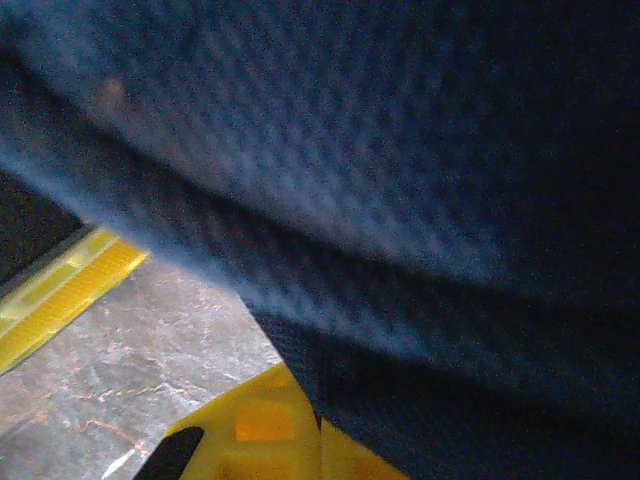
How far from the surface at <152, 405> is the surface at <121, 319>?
3.8 centimeters.

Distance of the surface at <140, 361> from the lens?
15.6 centimeters.

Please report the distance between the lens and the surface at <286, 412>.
7.0 centimeters.

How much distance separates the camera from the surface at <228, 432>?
6.3 centimeters.

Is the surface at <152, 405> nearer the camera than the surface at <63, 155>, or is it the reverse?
The surface at <63, 155>.

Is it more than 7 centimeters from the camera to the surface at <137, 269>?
Yes.

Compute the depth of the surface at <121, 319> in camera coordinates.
15.6 centimeters.

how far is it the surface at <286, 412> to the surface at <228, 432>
1.1 centimeters.

